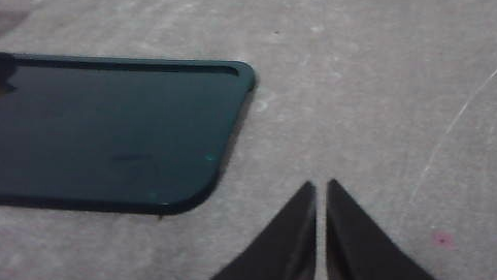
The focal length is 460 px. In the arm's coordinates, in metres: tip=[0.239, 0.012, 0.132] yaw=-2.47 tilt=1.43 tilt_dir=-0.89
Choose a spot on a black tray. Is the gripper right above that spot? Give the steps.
Black tray: pixel (105, 132)
Going straight down, the gripper lands: below the image
Gap right in the image ≈ -0.158 m
Gap up in the image ≈ 0.177 m
Image right, in the arm's axes = (cos(yaw), sin(yaw)) = (cos(-2.47), sin(-2.47)) = (-0.783, -0.622)
Image up, in the arm's axes = (-sin(yaw), cos(yaw)) = (0.622, -0.783)
Move = gap right · image right + gap up · image up = -0.158 · (-0.783, -0.622) + 0.177 · (0.622, -0.783) = (0.234, -0.040) m
Goal = tip + move = (0.239, 0.012) + (0.234, -0.040) = (0.473, -0.028) m
Length of the move = √(0.234² + (-0.040)²) = 0.237 m
Lined up (within 0.02 m)? 0.237 ≥ 0.02, so no
